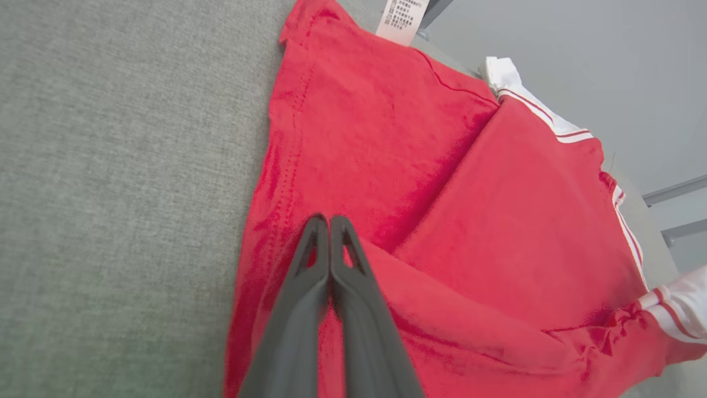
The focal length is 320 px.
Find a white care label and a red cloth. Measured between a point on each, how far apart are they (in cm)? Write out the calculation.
White care label: pixel (407, 4), depth ≈ 20.2 cm
Red cloth: pixel (477, 201), depth ≈ 21.0 cm
Gap in the image plane ≈ 13.4 cm
Depth gap = 21.0 − 20.2 = 0.8 cm
Total distance = √(gap in the image plane² + depth gap²) = √(13.4² + 0.8²) = 13.4 cm
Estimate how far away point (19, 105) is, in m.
0.102
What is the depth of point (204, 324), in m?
0.106
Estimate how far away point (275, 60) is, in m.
0.172
